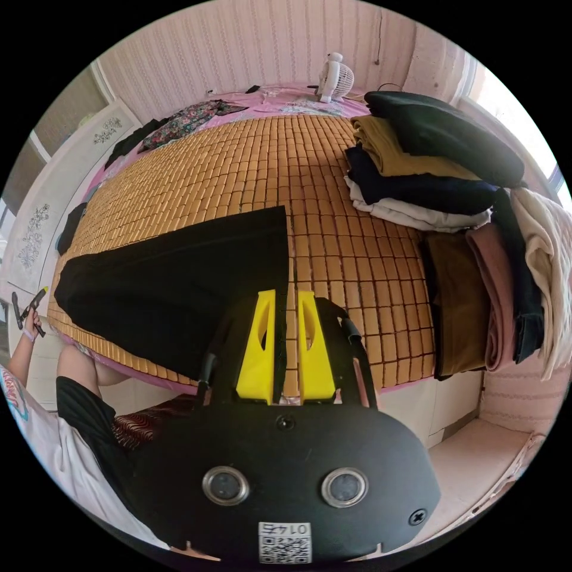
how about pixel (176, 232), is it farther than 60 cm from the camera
nope
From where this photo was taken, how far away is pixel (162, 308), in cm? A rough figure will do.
Estimated at 23 cm.
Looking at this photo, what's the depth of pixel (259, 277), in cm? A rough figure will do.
Estimated at 23 cm.
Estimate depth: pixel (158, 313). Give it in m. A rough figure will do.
0.23 m from the camera.
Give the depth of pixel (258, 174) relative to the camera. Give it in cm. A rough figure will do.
Close to 30 cm.
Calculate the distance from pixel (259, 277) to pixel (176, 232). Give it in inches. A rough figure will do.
Best guess: 8 in.
